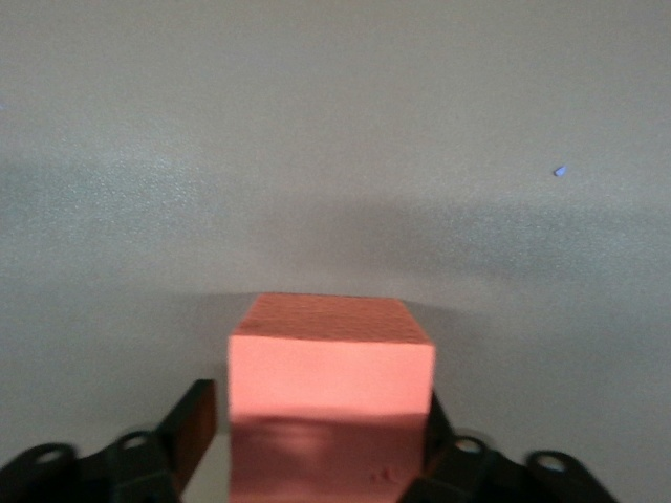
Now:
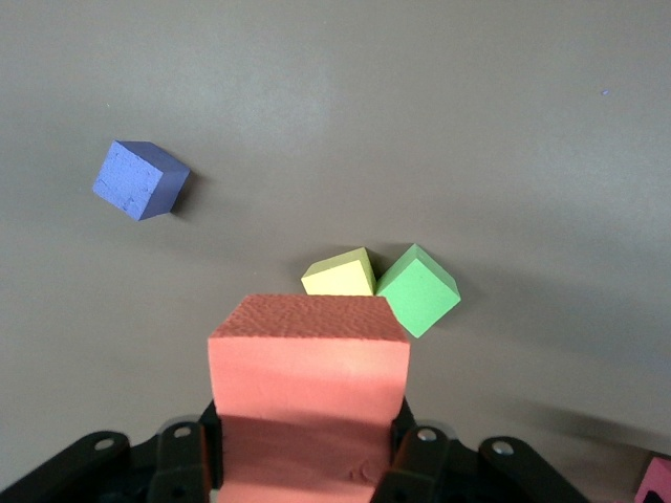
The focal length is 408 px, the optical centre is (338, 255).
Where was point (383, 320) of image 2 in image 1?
moved
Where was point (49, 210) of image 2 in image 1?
out of view
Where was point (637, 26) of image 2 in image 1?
[592, 32]
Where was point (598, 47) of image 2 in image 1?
[524, 80]
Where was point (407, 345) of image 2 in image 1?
moved
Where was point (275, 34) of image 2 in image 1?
out of view
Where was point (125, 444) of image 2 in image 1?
on the gripper
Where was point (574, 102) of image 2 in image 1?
[500, 197]
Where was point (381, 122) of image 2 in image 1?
[81, 295]
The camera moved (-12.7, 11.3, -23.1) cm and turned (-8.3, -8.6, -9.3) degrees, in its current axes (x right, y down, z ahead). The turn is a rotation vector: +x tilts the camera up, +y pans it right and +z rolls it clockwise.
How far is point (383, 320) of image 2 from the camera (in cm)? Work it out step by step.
In image 1: it moved, so can't triangulate
Depth by eye ≈ 14.2 cm
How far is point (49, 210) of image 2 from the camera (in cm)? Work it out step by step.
In image 1: out of view, so can't triangulate
Depth by eye ≈ 50.0 cm
